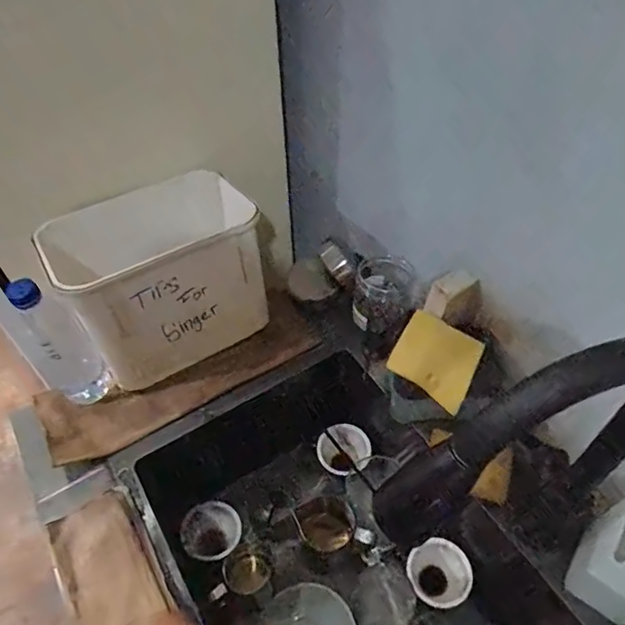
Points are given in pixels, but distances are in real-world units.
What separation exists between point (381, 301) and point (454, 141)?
11.87 inches

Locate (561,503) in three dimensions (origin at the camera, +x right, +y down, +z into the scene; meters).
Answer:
(0.289, 0.223, 0.583)

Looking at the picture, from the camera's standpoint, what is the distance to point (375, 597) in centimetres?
71.9

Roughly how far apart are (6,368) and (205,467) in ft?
4.254

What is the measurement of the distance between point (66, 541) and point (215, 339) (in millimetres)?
310

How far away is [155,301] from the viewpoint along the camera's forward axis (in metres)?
0.638

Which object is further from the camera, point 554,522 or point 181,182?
point 181,182

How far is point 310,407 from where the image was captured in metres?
0.783

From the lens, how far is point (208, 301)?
68.4 centimetres

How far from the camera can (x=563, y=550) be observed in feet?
1.891

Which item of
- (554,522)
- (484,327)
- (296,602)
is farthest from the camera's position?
(296,602)

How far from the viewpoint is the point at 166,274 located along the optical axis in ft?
2.016

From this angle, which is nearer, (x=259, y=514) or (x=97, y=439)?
(x=97, y=439)

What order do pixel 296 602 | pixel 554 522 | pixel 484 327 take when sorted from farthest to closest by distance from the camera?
pixel 296 602, pixel 484 327, pixel 554 522

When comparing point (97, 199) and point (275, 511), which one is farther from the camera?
point (275, 511)

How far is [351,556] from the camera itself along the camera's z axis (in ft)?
2.458

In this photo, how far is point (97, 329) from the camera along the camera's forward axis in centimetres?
64.8

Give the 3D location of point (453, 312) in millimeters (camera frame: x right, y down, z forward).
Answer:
(187, 0, 665)

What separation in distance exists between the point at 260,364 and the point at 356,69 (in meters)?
0.458

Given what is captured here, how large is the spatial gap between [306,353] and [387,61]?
0.446 m

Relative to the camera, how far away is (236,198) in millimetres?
771

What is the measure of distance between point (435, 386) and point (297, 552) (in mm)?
362

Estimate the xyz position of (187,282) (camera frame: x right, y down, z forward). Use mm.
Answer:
(-160, -39, 642)
